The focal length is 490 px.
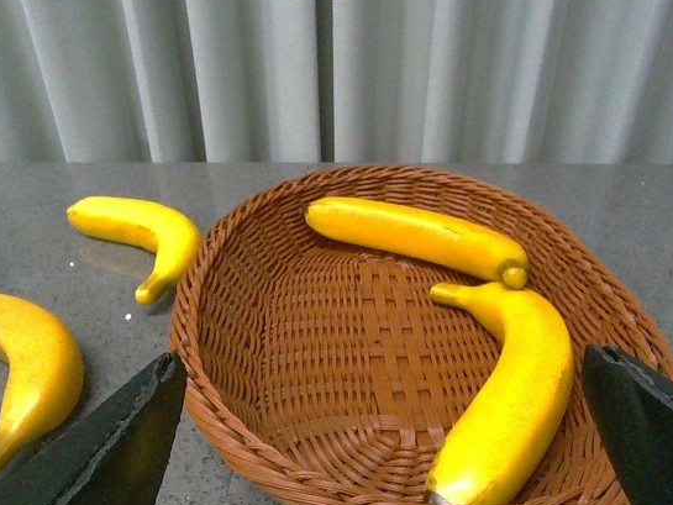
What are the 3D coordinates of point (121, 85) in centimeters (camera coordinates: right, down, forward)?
(-28.8, -22.4, 65.1)

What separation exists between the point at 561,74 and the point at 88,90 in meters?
0.613

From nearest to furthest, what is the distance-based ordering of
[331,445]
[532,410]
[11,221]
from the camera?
1. [532,410]
2. [331,445]
3. [11,221]

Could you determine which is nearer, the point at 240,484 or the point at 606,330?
the point at 240,484

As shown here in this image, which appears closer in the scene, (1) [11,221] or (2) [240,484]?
(2) [240,484]

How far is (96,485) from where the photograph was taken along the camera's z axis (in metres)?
0.068

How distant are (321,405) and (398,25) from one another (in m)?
0.482

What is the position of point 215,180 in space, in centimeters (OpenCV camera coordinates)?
(-15.0, -8.9, 60.7)

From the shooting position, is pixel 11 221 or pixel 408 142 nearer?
pixel 11 221

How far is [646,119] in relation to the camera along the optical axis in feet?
2.133

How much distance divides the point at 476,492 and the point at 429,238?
0.216 metres

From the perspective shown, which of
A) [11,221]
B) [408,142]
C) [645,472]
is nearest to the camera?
[645,472]

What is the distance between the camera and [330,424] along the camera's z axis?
27.3 centimetres

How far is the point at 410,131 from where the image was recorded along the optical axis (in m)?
0.661

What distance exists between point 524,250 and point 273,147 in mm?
409

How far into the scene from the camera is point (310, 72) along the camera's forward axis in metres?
0.601

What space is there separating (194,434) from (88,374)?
95 millimetres

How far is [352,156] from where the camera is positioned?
66.2 cm

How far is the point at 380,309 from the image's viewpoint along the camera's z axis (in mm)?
362

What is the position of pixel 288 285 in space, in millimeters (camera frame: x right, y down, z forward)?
(-38, 26, 386)

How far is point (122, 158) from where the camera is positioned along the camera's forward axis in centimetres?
69.2

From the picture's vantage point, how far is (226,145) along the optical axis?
0.662 meters

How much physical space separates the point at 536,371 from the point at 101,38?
63.5 centimetres
